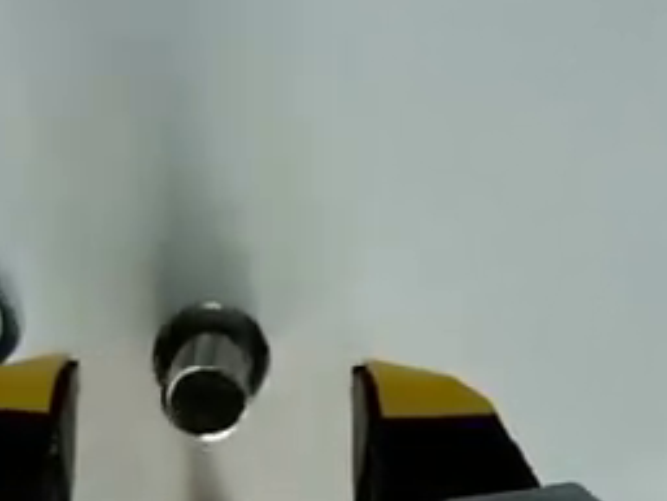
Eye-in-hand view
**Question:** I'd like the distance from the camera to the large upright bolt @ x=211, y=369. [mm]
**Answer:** Around 111 millimeters

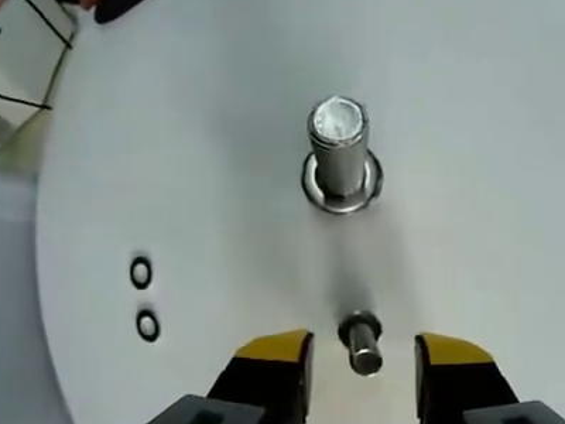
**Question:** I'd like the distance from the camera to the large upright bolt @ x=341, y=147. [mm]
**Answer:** Around 85 millimeters

